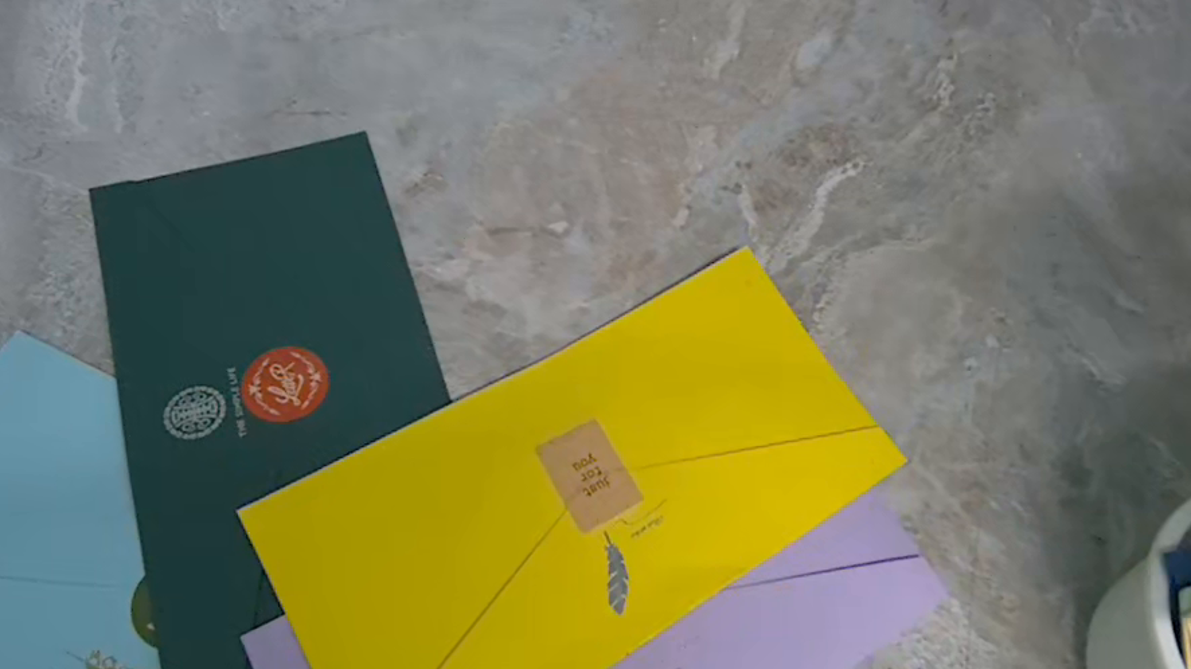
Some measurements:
To have a horizontal scan of the image reach the yellow envelope at (503, 547) before the dark green envelope at (253, 261), should it begin at the right or left edge?
1) left
2) right
Answer: 2
Scanning the photo from top to bottom, which of the yellow envelope at (503, 547) or the dark green envelope at (253, 261) would you reach last?
1) the yellow envelope
2) the dark green envelope
Answer: 1
Viewing this image upside down (turned, not mirrored), which side of the dark green envelope at (253, 261) is the yellow envelope at (503, 547) on, right or left?
1) right
2) left
Answer: 2
